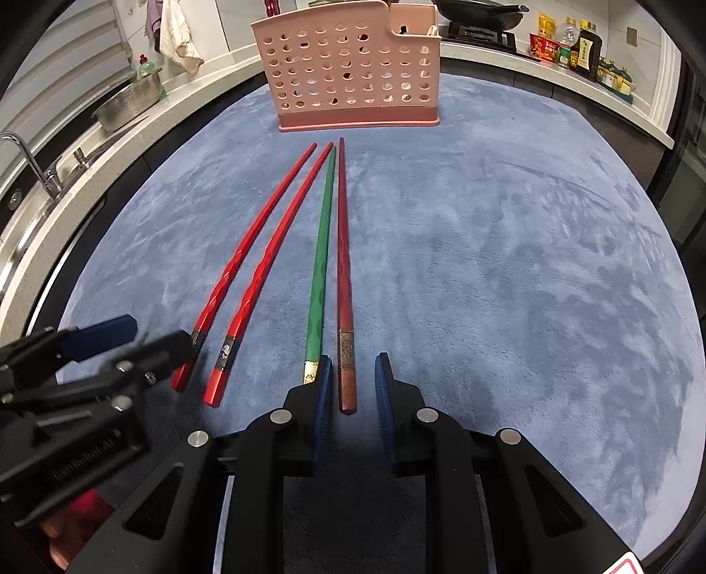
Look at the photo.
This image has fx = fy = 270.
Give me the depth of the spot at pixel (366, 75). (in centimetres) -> 20.6 cm
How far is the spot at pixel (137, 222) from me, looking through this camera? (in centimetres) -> 23.3 cm
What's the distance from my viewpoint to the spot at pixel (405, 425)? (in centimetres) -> 7.6 cm
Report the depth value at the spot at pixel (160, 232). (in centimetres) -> 21.0 cm
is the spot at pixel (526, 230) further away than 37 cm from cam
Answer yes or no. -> No
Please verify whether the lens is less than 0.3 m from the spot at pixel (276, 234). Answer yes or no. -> Yes
